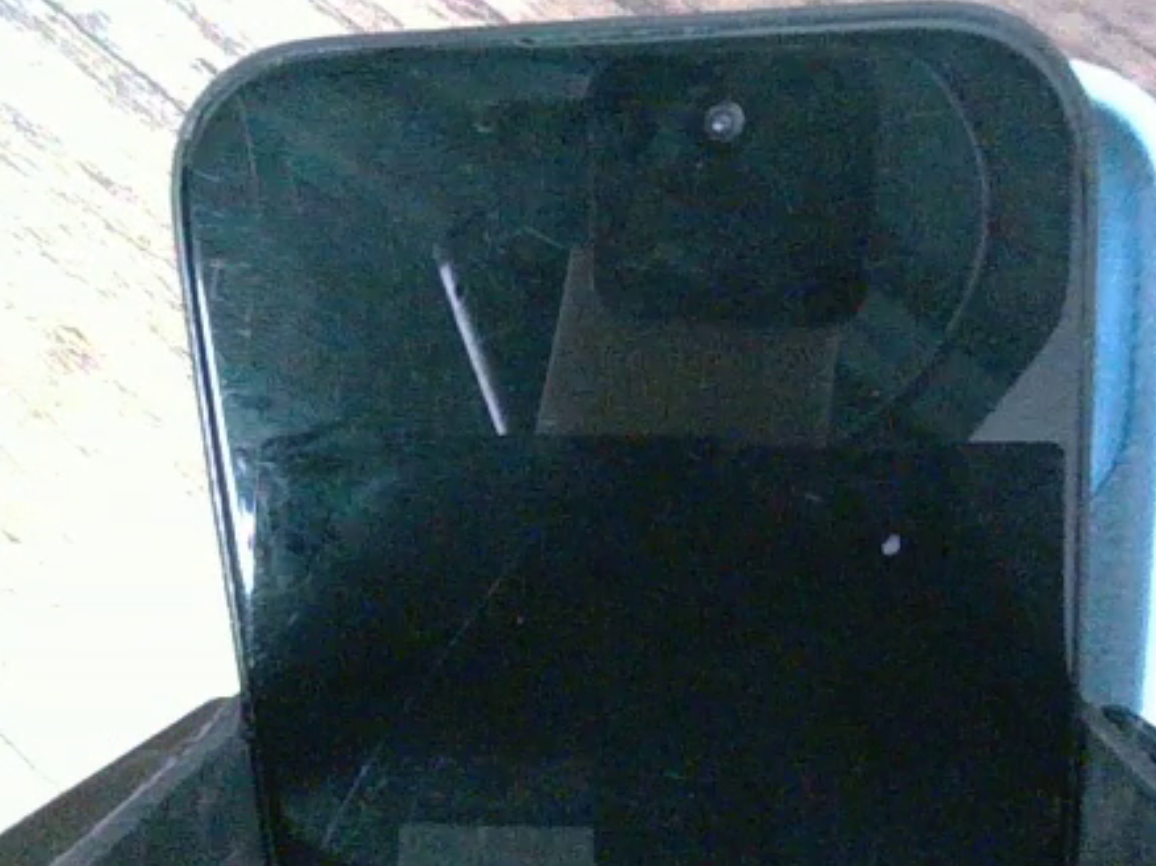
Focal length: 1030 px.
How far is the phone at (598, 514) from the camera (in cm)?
8.8
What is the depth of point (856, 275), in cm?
8.4
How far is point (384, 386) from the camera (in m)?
0.088
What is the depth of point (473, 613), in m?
0.089
